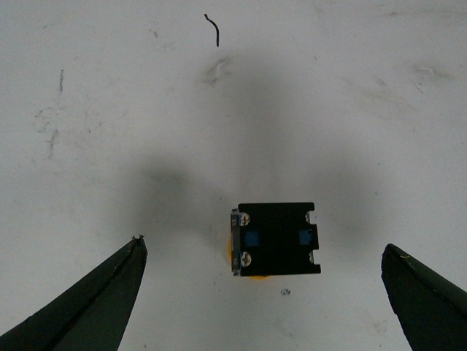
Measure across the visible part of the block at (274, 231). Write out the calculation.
Real size ≈ 2.9 cm
Opposite edges: (274, 202), (275, 275)
Size in the image = √((275 − 274)² + (275 − 202)²) = 73 px
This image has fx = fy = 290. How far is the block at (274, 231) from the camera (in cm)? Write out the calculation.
Distance = focal length × real size ÷ size in the image = 290 × 2.9 ÷ 73 = 11.5 cm
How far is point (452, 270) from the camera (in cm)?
19.2
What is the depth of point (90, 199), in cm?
19.5
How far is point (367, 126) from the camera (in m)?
0.220
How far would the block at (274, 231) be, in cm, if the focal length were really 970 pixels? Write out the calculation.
Distance = focal length × real size ÷ size in the image = 970 × 2.9 ÷ 73 = 38.5 cm
